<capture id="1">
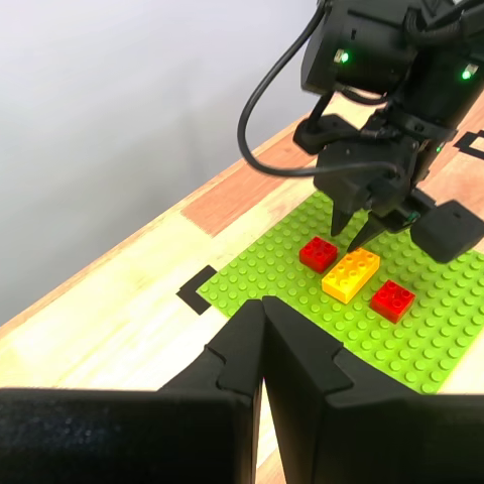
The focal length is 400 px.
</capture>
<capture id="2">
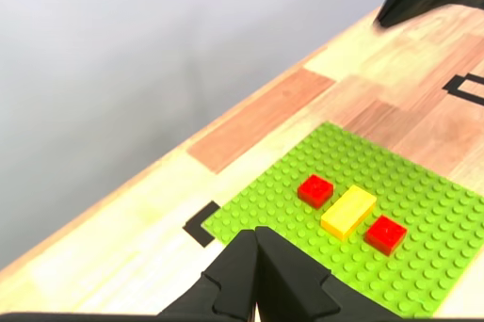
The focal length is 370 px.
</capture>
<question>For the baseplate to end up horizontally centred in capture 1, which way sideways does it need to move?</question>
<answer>left</answer>
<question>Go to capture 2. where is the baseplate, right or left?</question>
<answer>right</answer>
